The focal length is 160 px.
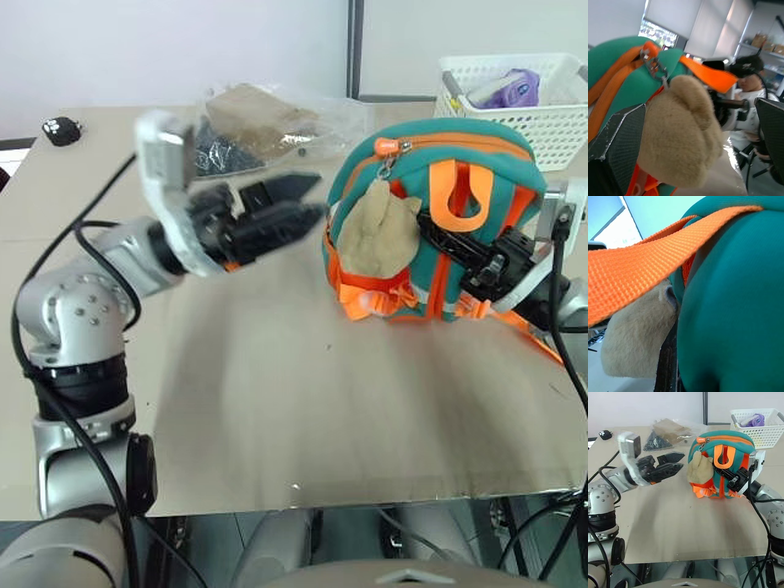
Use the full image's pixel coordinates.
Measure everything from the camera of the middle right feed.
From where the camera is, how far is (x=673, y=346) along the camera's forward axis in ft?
0.220

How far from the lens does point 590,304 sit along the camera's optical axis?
5.2 cm

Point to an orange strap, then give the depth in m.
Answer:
[636,269], 0.053 m

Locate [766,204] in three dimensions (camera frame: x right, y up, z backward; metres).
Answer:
(0.030, 0.033, -0.060)

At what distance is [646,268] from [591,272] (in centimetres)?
1.7

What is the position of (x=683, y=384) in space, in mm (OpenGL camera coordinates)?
(-1, -34, -60)

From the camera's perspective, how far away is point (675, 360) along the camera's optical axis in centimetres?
6.3

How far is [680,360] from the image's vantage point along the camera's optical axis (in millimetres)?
63

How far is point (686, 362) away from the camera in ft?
0.200

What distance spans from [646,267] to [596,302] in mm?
20

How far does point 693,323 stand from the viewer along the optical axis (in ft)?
0.192

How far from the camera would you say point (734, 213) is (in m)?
0.055

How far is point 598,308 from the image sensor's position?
51 millimetres

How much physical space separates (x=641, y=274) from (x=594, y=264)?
15 millimetres
